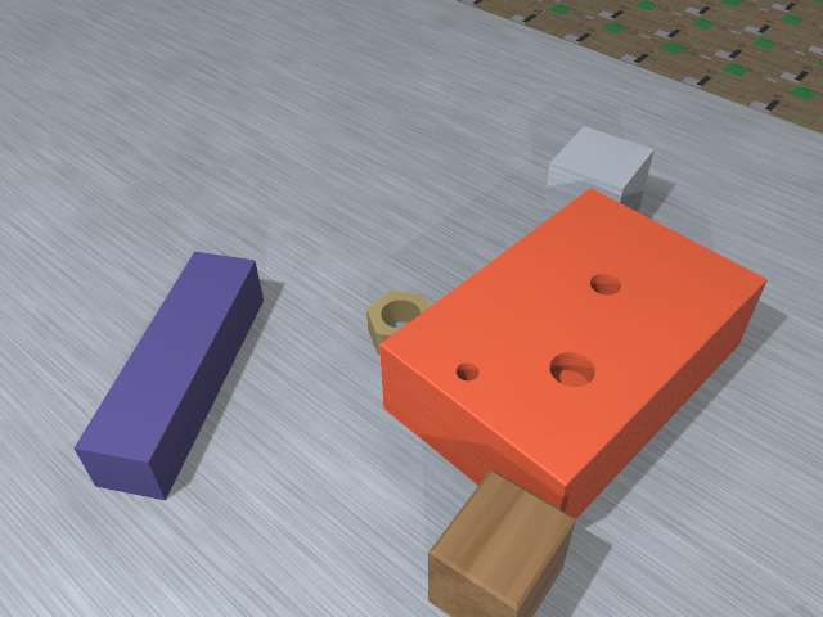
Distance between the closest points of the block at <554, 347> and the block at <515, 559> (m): 0.006
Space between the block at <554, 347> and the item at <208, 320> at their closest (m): 0.067
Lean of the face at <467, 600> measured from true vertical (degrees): 0
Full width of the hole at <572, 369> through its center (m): 0.016
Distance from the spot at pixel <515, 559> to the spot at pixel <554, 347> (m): 0.082
